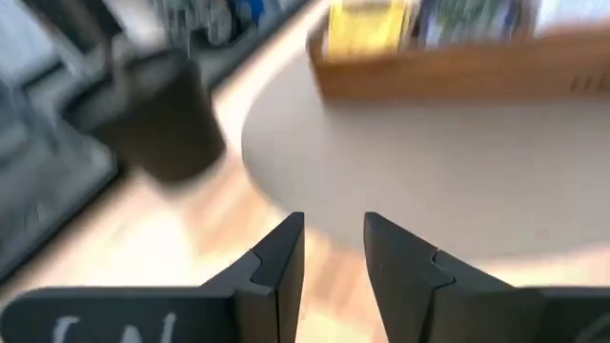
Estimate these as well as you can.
Operator: How far is the fingertip position from the yellow sachet at (365, 23)?
Robot: 21.9 cm
Operator: The wooden tray at (528, 68): left or right of the hand?
Robot: right
Operator: The wooden tray at (528, 68) — how far ahead of the fingertips along the approach axis?
Robot: 12.5 cm
